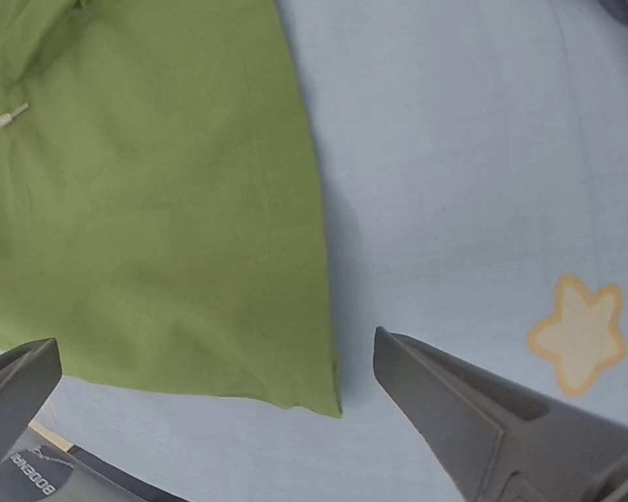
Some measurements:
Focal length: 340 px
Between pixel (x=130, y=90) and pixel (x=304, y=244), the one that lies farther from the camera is pixel (x=130, y=90).
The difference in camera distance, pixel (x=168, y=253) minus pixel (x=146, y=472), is -1.4 inches.
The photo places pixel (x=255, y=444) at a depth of 5.9 inches.
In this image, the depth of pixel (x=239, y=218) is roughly 5.1 inches.
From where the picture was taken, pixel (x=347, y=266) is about 5.1 inches away.
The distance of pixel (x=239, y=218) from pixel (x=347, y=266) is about 1.7 inches.
